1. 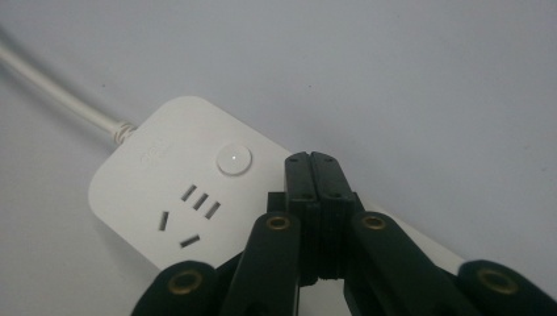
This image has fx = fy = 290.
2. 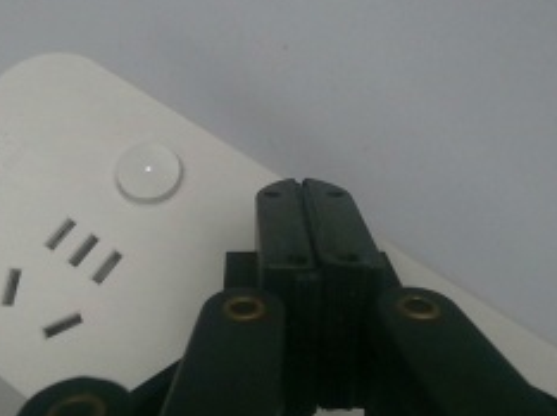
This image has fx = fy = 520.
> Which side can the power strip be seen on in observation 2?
Left.
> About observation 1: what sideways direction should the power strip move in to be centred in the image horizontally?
Right.
